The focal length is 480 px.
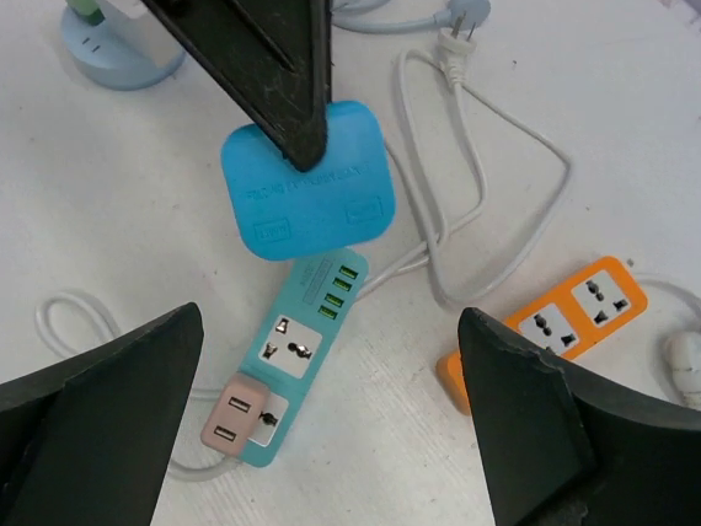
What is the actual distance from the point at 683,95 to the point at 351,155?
0.413 meters

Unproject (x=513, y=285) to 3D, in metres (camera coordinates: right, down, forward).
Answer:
(0.131, 0.018, 0.386)

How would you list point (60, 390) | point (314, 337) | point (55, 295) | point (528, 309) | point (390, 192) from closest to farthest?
point (60, 390), point (390, 192), point (314, 337), point (528, 309), point (55, 295)

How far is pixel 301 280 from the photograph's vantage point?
335 mm

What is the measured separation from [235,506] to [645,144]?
449 millimetres

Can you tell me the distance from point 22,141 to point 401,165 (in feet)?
1.075

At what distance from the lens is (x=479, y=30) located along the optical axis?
456 millimetres

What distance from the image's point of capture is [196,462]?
343 millimetres

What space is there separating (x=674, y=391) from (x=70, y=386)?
0.415 metres

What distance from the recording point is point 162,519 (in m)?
0.332

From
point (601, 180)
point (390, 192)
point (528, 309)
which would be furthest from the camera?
point (601, 180)

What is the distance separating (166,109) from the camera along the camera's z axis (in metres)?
0.424

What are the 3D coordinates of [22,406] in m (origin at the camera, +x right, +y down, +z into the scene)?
(-0.050, 0.022, 0.073)

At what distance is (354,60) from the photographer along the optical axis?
0.443 m

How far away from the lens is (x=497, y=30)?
1.496 feet

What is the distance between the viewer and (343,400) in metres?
0.358

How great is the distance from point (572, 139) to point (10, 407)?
1.477 feet

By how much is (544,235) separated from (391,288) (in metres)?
0.135

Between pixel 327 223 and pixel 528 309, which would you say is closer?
pixel 327 223

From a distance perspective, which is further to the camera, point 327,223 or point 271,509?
point 271,509

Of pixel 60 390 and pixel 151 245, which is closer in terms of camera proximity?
pixel 60 390

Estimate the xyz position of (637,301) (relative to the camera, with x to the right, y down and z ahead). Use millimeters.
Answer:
(212, 29, 352)

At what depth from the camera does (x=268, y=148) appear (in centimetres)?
18.6
